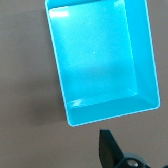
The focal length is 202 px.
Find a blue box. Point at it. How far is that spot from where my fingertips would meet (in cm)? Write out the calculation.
Where the fingertips would meet: pixel (42, 134), depth: about 16.4 cm
Blue box: pixel (111, 111), depth: about 53.0 cm
Forward = object depth - fingertip depth = 53.0 - 16.4 = 36.6 cm
Right of the fingertips: about 15.9 cm
Down from the fingertips: about 7.3 cm
Distance = sqrt(forward^2 + right^2 + down^2) = sqrt(36.6^2 + 15.9^2 + 7.3^2) = 40.6 cm
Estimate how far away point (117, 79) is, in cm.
60.0
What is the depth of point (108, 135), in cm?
13.6
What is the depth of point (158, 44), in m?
0.60
